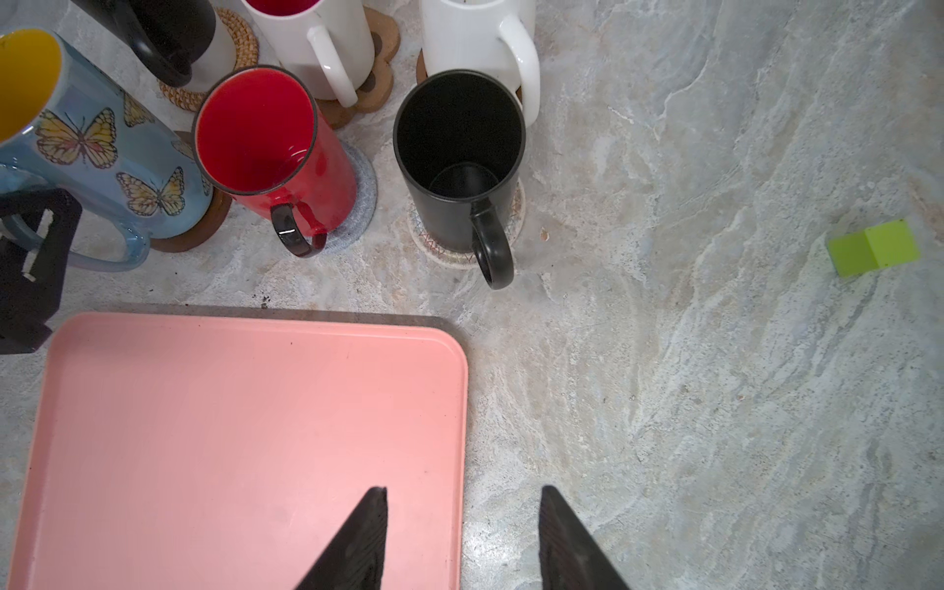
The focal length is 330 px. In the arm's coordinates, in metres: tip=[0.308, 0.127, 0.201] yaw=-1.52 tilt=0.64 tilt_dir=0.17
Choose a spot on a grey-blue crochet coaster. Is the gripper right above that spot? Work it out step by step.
Grey-blue crochet coaster: pixel (358, 204)
Spot straight below the gripper: (472, 421)
Gap right in the picture: about -0.103 m
Gap up in the picture: about 0.180 m
Picture right, in the arm's axes = (cos(yaw), sin(yaw)) = (cos(-1.52), sin(-1.52)) = (0.051, -0.999)
Picture up, in the arm's axes = (-sin(yaw), cos(yaw)) = (0.999, 0.051)
Move = gap right * picture right + gap up * picture up = -0.103 * (0.051, -0.999) + 0.180 * (0.999, 0.051) = (0.175, 0.112) m
Goal = tip + move = (0.308, 0.127) + (0.175, 0.112) = (0.483, 0.239) m
Distance to move = sqrt(0.175^2 + 0.112^2) = 0.208 m
Lined up (within 0.02 m)? 0.208 >= 0.02, so no
